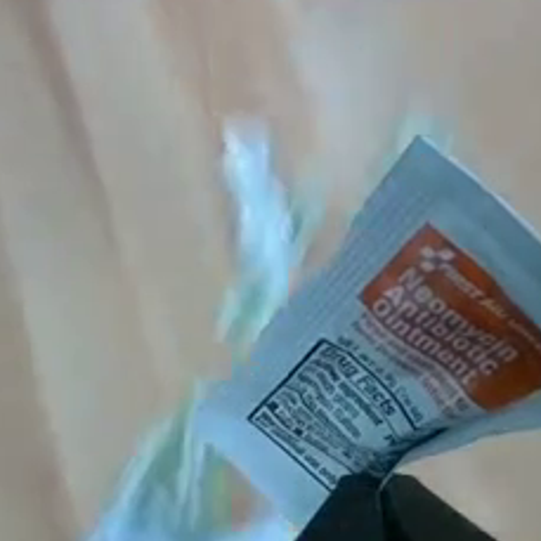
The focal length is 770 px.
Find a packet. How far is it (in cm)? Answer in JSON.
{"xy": [450, 343], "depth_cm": 9.3}
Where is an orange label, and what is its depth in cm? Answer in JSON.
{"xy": [433, 296], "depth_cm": 9.1}
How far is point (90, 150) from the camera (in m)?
0.30
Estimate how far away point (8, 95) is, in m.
0.32
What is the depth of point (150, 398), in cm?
26.9
